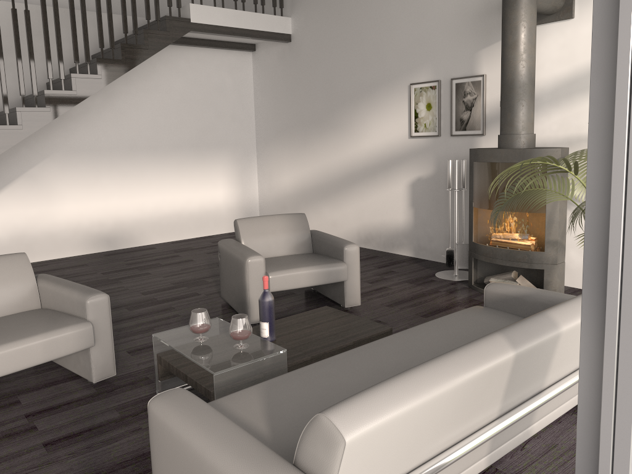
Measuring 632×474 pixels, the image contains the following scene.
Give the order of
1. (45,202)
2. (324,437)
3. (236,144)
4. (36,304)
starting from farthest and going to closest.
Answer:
(236,144), (45,202), (36,304), (324,437)

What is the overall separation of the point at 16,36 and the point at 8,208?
2039 millimetres

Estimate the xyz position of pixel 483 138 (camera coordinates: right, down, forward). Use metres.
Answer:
(1.64, -0.75, 5.34)

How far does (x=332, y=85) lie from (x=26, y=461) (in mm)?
5490

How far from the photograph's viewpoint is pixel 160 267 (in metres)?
6.08

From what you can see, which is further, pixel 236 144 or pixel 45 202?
pixel 236 144

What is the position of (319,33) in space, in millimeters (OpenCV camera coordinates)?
(44, -2336, 7012)

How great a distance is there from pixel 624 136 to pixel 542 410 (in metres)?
1.28

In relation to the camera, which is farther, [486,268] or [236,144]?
[236,144]

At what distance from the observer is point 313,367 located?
89.8 inches

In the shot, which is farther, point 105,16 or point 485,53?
point 105,16

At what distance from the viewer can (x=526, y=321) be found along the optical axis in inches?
74.6

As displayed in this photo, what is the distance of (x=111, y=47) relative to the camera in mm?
5967

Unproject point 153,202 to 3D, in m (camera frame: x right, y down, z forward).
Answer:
(-2.21, -0.19, 7.46)

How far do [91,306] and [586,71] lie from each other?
4.15 m

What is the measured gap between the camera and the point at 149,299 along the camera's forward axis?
16.0 feet

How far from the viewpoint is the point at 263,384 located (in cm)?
215

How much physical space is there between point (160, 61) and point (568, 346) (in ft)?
21.8

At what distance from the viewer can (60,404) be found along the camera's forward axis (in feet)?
9.60

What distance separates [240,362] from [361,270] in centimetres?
326

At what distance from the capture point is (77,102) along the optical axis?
19.0 ft

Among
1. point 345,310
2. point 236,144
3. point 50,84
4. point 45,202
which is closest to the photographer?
point 345,310

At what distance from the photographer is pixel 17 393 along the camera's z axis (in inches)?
121
